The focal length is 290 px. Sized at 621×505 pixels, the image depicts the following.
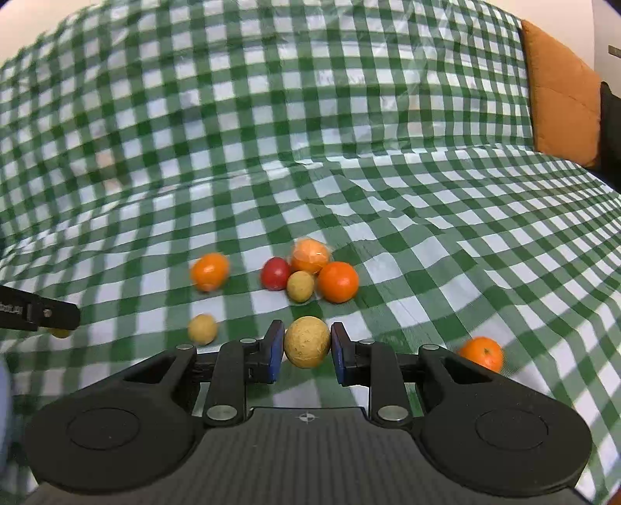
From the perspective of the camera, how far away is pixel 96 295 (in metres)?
0.270

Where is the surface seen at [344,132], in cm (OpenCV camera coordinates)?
(6.7, -23.6, 49.8)

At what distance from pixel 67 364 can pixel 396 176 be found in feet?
1.678

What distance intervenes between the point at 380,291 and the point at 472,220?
0.656 ft

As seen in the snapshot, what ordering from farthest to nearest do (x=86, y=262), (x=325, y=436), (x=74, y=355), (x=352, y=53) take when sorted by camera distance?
(x=352, y=53)
(x=86, y=262)
(x=74, y=355)
(x=325, y=436)

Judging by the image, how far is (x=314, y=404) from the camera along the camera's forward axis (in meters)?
0.184

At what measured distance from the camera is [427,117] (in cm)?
51.0

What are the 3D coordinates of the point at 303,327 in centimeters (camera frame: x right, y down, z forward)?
(-0.2, 3.1, 13.2)

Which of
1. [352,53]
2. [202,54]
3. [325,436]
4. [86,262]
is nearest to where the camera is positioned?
[325,436]

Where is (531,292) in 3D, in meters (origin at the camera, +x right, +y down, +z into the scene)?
(0.244, 0.035, 0.247)

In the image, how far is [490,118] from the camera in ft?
1.770

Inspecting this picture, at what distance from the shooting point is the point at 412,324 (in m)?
0.233

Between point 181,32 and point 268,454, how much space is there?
1.864 ft

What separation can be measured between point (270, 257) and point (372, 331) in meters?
0.136

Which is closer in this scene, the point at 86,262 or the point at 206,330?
the point at 206,330

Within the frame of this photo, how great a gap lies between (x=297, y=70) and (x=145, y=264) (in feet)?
1.306

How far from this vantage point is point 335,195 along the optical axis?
0.393 metres

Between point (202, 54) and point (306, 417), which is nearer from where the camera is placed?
point (306, 417)

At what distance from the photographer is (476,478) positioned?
0.108ft

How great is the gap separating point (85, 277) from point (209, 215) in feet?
0.637

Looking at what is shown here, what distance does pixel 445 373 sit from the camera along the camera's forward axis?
7.2 centimetres

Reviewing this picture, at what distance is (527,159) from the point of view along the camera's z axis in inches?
19.81

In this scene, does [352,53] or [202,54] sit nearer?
[202,54]
